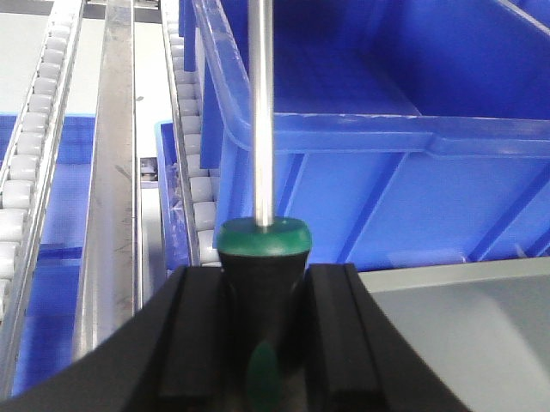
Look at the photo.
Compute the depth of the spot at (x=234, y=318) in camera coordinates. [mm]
It's 101 millimeters away.
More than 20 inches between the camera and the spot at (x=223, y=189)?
No.
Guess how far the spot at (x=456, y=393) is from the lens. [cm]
It's roughly 31.4 centimeters from the lens.
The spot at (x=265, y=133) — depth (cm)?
11.2 centimeters, roughly.
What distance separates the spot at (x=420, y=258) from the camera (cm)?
Looks like 38.7 centimeters.
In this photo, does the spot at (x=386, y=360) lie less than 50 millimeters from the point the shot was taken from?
No.
